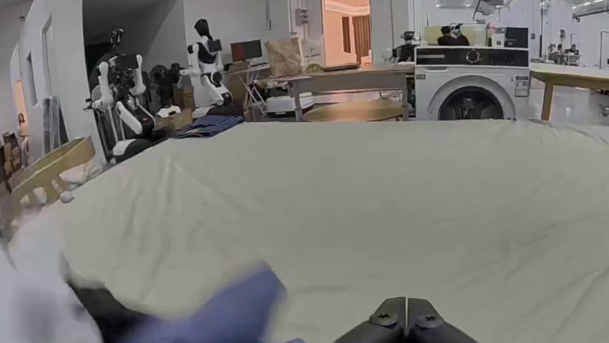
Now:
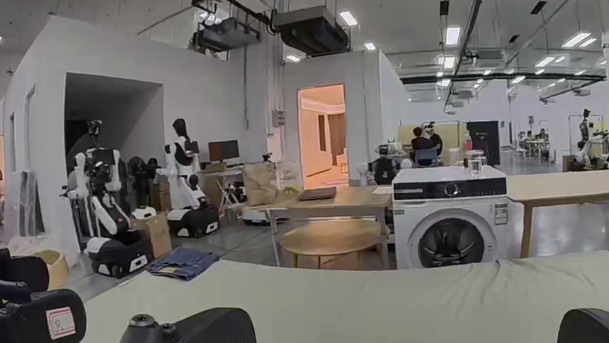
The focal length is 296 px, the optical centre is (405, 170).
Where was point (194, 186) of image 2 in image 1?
[218, 83]
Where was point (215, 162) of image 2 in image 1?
[238, 62]
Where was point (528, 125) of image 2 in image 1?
[559, 38]
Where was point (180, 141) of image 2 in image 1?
[203, 40]
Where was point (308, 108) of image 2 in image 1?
[332, 9]
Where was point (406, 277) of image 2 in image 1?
[423, 125]
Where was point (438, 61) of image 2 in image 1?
out of view
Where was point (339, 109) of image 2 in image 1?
[364, 11]
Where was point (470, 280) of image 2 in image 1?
[487, 128]
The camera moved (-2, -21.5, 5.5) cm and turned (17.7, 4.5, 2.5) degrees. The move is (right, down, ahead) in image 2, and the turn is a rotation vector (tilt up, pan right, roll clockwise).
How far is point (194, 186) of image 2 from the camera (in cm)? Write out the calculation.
Match in image 1: (218, 83)
Lens distortion: too large to triangulate
Depth by eye ≈ 330.4 cm
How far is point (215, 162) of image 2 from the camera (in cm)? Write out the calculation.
Match in image 1: (238, 62)
Lens distortion: too large to triangulate
Depth by eye ≈ 469.5 cm
